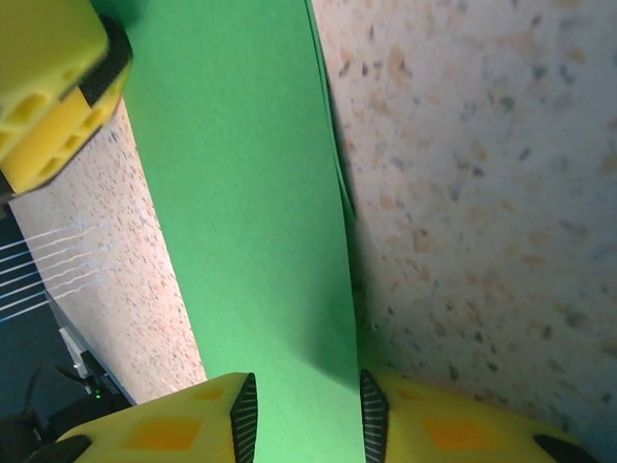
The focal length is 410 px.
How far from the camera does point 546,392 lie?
0.217ft

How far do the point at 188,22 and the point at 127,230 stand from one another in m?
0.128

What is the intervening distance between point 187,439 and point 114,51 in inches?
4.60

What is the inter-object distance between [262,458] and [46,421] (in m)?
0.419

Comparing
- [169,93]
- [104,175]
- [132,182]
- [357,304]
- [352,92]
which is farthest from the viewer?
[104,175]

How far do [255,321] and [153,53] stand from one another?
0.286 ft

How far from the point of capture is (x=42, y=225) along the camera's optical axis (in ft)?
1.350

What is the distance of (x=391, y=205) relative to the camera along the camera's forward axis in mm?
76

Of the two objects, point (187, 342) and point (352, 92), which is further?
point (187, 342)

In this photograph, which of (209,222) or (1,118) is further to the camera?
(209,222)

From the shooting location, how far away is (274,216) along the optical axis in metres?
0.104

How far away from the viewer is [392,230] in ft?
0.255

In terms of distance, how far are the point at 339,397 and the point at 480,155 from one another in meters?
0.078

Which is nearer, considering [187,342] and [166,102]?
[166,102]

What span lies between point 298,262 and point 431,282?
38mm

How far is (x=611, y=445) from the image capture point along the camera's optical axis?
0.201ft

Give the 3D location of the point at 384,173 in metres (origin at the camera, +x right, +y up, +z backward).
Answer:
(0.014, 0.010, -0.074)

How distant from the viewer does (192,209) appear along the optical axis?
0.137 meters

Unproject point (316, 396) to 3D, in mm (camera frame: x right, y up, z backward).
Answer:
(2, -49, -121)

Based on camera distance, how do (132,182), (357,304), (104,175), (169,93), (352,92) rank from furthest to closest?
(104,175)
(132,182)
(169,93)
(357,304)
(352,92)

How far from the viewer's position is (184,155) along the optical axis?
0.128 m

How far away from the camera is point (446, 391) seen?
0.079m

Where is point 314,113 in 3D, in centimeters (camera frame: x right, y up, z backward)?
(0.1, 2.3, -8.2)
